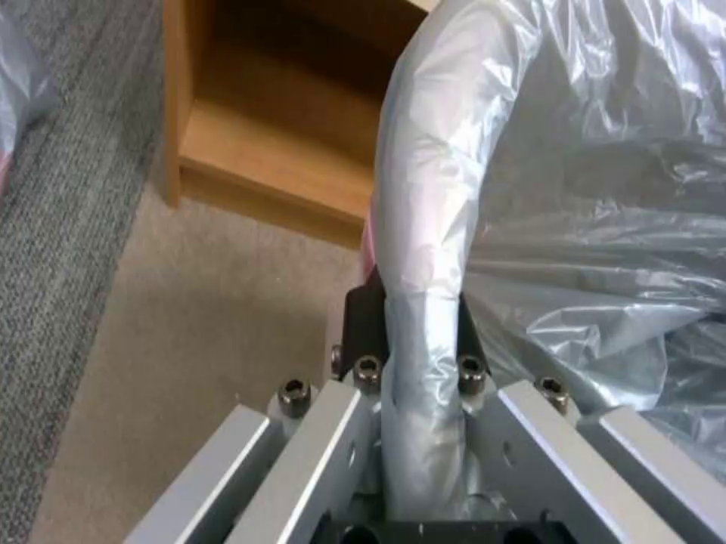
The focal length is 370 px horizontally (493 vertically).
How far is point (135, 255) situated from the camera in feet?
1.344

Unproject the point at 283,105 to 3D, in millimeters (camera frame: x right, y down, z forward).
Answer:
(-105, -163, 494)

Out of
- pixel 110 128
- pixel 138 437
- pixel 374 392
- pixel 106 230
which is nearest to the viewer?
pixel 374 392

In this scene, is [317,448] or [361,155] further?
[361,155]

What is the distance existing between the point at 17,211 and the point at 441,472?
1.572ft

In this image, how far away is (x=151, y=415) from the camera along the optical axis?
1.172ft

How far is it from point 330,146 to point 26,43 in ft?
1.035

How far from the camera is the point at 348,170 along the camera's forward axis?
0.498 metres

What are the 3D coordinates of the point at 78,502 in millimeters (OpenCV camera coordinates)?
(-238, 147, 312)

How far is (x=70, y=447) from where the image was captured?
0.323 m

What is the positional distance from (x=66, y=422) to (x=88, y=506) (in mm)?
60

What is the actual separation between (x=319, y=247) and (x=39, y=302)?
299mm

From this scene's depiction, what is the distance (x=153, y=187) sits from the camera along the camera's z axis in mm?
451

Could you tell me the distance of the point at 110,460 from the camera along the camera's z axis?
33.1cm

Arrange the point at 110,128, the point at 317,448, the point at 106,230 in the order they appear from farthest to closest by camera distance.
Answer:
the point at 110,128, the point at 106,230, the point at 317,448

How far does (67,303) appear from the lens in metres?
0.367

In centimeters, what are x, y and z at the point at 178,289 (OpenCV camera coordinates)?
(-20.4, 1.7, 41.4)

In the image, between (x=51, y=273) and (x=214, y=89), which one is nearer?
(x=51, y=273)

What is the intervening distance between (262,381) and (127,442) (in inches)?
5.13

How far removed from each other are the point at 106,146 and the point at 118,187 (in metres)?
0.049

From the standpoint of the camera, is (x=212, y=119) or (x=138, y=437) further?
(x=212, y=119)

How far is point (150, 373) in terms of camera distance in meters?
0.370

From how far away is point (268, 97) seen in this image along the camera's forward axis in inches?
19.27
